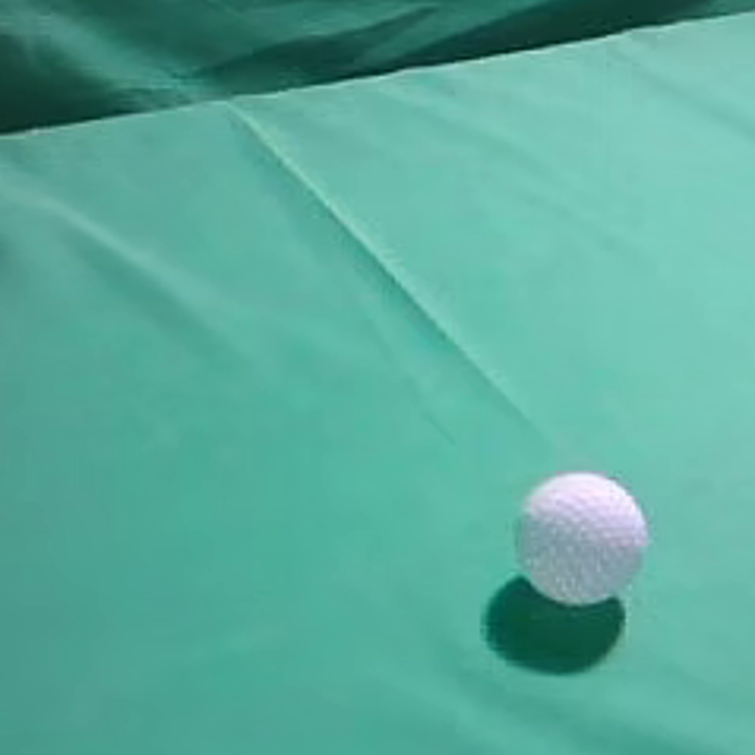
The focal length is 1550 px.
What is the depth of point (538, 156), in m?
0.699
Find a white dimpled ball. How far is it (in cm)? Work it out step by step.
Location: (585, 535)
Edge pixels: (582, 475), (582, 604)
Apparent span = 604 − 475 = 129 px
Actual span ≈ 3.8 cm
Depth = focal length × actual span ÷ apparent span = 1550 × 3.8 ÷ 129 = 45.7 cm
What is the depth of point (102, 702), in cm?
43.1
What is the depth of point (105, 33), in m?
0.726
